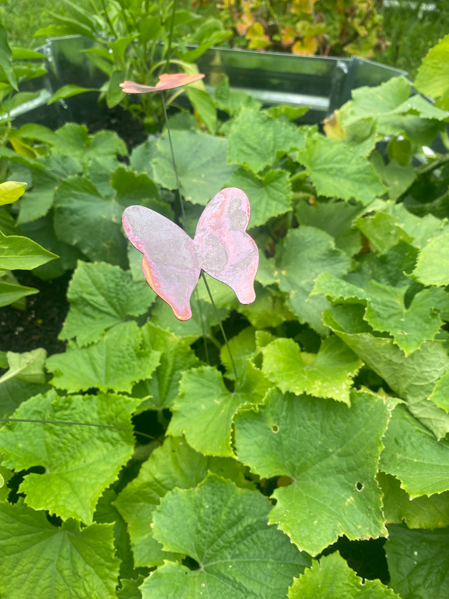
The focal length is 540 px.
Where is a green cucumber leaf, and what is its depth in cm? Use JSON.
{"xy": [318, 463], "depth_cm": 44.3}
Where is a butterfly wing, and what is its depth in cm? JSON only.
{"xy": [228, 242], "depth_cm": 32.4}
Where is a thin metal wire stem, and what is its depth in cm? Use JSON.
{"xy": [184, 221], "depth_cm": 44.2}
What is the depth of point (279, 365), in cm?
47.7
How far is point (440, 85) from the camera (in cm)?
61.9
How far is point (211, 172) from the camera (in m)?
0.623
